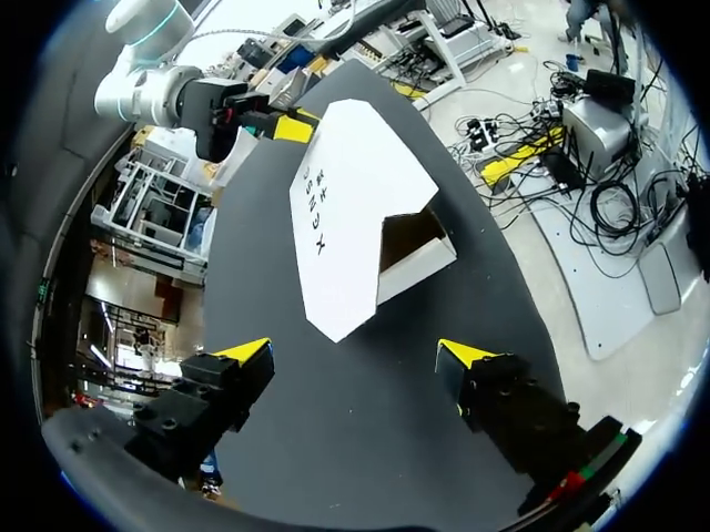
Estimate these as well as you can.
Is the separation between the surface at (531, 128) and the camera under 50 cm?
no
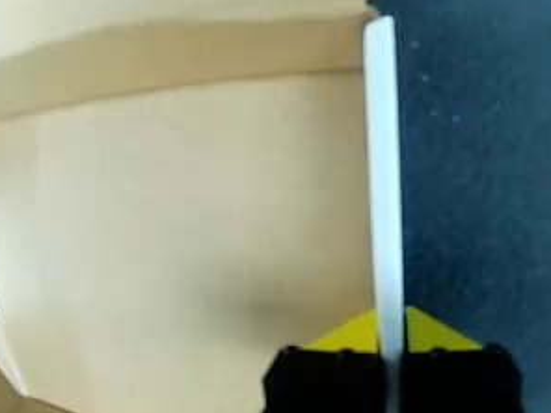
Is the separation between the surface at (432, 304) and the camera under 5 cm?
no
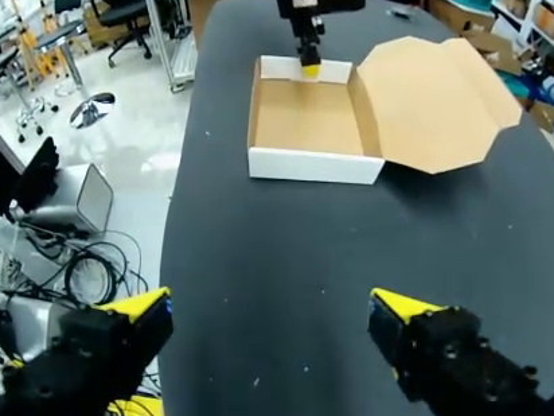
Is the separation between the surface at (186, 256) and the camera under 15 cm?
no
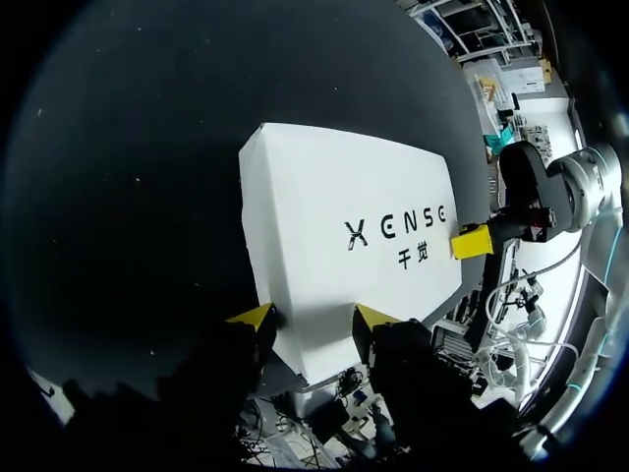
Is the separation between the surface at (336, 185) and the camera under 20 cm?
yes
